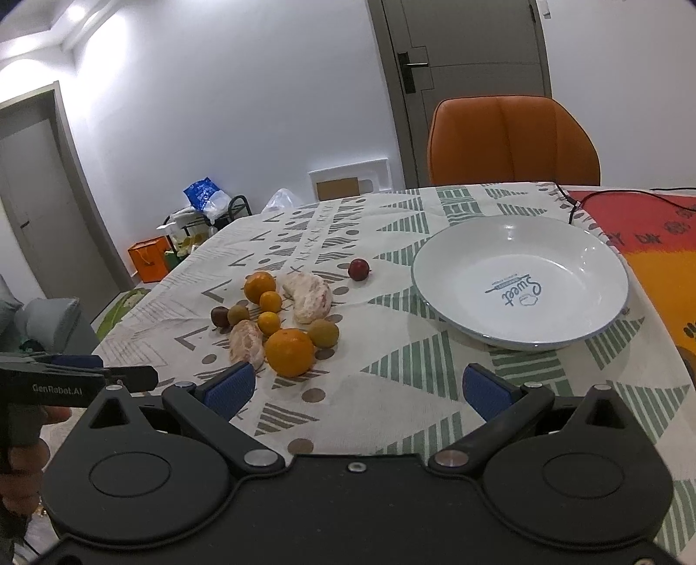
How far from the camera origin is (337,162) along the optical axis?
1.783 meters

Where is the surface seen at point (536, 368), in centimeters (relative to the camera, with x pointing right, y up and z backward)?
(13.7, -6.3, -21.8)

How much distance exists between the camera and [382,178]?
1770 mm

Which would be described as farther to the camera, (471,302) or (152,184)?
(152,184)

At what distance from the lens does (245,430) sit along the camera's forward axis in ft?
0.737

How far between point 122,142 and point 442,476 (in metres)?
2.834

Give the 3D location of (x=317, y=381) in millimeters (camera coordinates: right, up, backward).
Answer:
(-33, -78, -259)

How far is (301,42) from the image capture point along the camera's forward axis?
1.390m

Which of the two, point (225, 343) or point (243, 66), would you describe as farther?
point (243, 66)

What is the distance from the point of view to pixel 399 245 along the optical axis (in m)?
0.417

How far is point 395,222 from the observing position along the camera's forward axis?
0.477 metres

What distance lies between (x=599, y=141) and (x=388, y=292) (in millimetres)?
1329

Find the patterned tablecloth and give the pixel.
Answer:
[392, 374]

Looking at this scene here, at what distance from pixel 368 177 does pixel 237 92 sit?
966 mm

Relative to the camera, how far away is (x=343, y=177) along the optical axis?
5.879 feet

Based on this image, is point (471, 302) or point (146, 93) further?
point (146, 93)

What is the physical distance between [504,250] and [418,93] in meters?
1.514

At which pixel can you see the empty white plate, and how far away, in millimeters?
(440, 278), 309 millimeters

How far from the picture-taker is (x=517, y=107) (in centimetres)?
70.4
